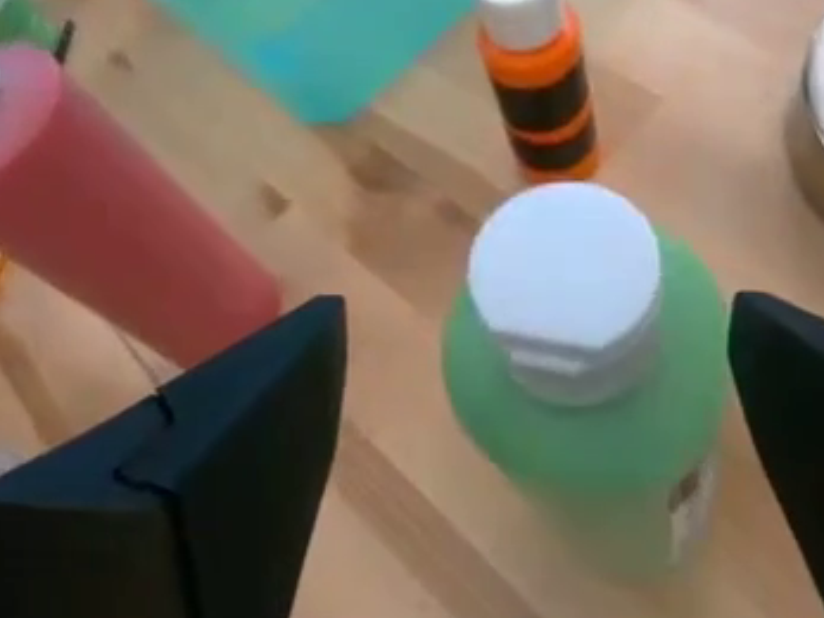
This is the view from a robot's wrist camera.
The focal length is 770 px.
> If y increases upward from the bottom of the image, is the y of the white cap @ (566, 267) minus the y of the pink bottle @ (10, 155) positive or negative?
negative
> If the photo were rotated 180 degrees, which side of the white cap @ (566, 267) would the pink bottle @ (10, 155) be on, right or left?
right
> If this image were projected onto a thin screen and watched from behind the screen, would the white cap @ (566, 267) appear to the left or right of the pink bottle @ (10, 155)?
left
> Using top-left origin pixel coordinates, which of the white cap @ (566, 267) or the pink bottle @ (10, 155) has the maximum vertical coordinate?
the white cap
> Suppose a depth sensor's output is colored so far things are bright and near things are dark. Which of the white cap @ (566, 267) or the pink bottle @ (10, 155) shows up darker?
the white cap
